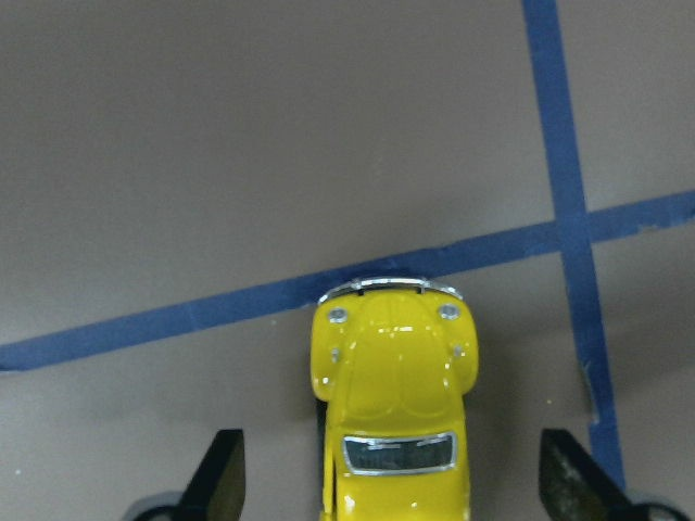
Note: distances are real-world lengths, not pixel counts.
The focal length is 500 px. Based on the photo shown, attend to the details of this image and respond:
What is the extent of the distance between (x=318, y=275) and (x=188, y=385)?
0.188 ft

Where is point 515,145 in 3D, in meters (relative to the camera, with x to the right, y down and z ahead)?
(0.051, -0.036, 0.158)

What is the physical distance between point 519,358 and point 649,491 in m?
0.070

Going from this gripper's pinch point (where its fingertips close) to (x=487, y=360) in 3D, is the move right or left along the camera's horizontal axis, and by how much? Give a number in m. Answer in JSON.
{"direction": "right", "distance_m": 0.033}

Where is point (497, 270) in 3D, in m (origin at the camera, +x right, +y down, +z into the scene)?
(0.047, 0.004, 0.163)

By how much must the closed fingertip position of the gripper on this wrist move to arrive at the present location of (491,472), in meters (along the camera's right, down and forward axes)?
(0.036, 0.016, 0.014)

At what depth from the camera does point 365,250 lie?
16.1cm

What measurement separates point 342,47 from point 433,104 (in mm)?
33

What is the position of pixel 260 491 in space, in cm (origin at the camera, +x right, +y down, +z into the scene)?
(-3.2, 8.0, 17.3)

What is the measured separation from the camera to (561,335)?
0.167m

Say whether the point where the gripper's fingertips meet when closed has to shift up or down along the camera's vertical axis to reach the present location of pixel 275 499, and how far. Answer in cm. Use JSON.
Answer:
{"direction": "down", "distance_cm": 2.5}

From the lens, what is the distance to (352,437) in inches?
5.24

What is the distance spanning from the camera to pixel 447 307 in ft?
0.465

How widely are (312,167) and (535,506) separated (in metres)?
0.141

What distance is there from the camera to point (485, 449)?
0.567ft

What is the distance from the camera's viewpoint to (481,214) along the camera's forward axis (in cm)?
16.1

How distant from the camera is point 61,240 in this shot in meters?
0.158

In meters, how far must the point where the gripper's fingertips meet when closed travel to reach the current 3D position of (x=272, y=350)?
0.048

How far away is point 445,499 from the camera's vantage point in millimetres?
133

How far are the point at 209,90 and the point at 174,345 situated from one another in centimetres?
8.2

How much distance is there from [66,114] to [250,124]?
0.183 ft

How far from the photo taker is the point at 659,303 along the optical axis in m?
0.167

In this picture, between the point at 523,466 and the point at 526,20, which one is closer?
the point at 526,20
